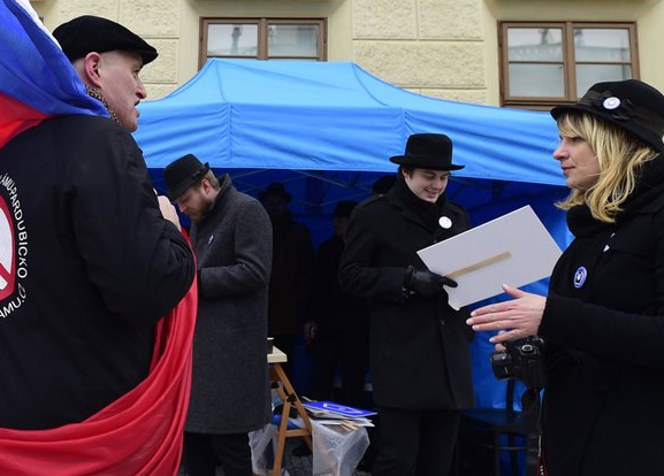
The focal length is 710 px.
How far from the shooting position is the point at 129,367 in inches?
58.5

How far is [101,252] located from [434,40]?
7026 millimetres

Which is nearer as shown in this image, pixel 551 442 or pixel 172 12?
pixel 551 442

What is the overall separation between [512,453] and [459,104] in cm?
248

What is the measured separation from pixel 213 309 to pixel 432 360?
1054 mm

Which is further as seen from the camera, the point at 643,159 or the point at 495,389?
the point at 495,389

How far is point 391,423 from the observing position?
303 centimetres

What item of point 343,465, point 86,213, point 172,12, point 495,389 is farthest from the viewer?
point 172,12

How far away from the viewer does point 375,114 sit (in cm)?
482

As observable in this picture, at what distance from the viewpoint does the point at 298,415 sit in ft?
15.1

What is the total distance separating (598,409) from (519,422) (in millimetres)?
3054

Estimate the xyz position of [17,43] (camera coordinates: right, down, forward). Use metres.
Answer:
(-0.63, -0.39, 1.39)

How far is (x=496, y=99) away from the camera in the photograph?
7.85 m

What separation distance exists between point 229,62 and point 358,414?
3014 millimetres

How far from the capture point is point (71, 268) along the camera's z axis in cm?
140

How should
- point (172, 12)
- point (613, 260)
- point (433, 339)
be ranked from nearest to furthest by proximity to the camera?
point (613, 260)
point (433, 339)
point (172, 12)

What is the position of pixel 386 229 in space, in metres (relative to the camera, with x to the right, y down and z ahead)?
(0.24, -0.04, 3.27)

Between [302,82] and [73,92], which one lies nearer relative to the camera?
[73,92]

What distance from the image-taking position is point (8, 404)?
54.1 inches

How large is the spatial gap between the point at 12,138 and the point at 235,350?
1.96 metres

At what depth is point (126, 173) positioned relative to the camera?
1428 millimetres

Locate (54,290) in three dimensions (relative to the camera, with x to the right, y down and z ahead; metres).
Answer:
(-0.56, 0.11, 1.39)

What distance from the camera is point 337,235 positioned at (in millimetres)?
6036
